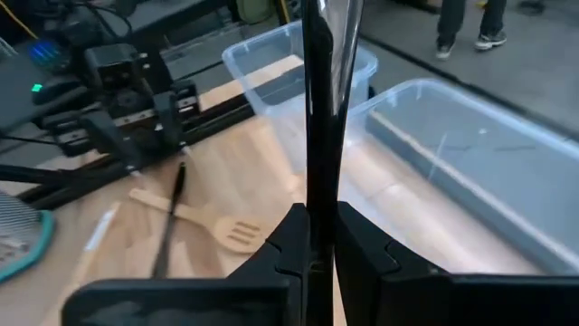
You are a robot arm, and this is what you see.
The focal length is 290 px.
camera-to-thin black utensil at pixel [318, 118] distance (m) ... 0.09
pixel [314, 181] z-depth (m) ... 0.09
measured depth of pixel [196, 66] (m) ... 2.99
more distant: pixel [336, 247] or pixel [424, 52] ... pixel [424, 52]
